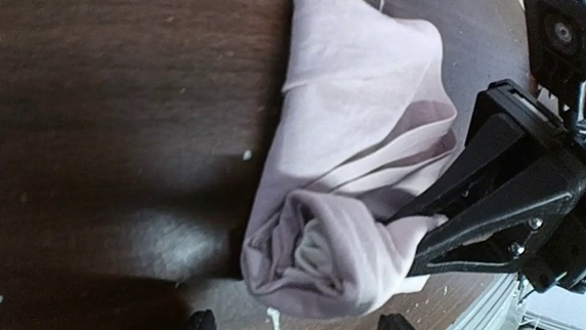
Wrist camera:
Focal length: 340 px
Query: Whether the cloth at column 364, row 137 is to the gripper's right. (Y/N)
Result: Y
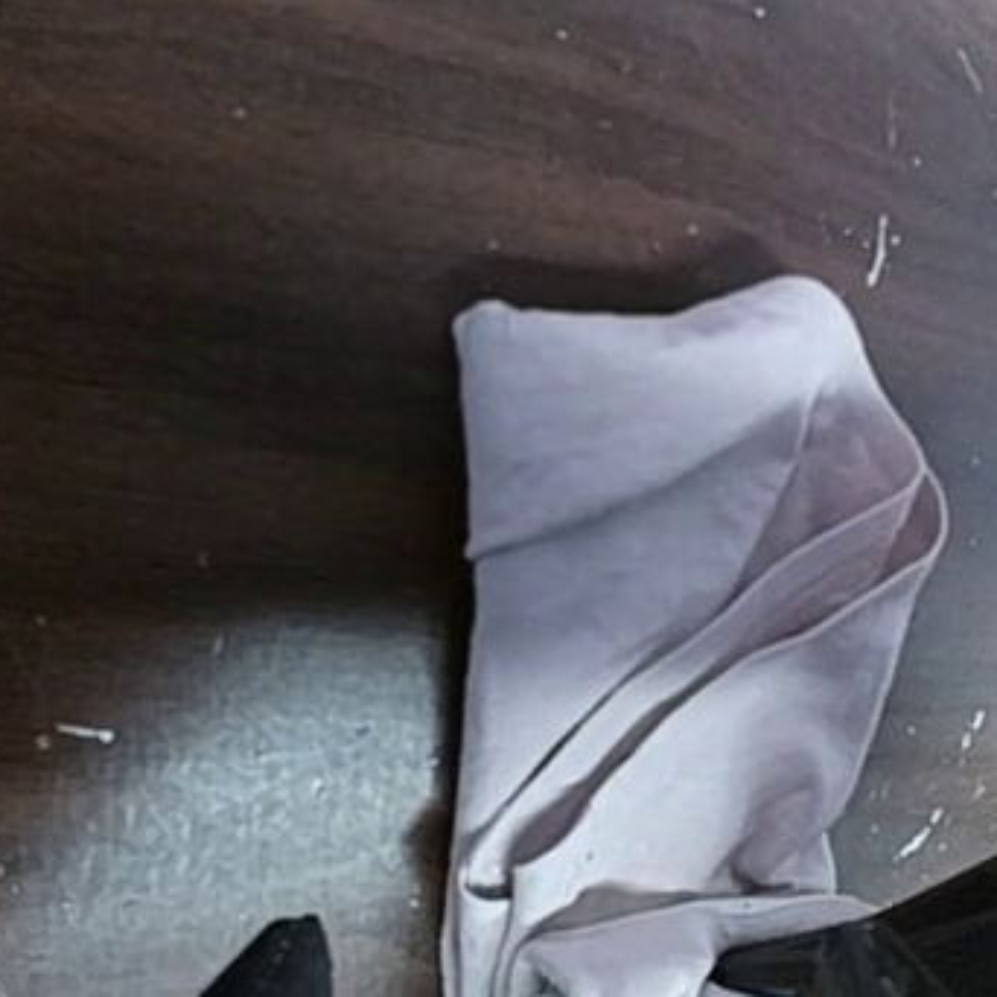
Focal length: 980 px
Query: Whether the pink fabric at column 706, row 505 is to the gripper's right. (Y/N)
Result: Y
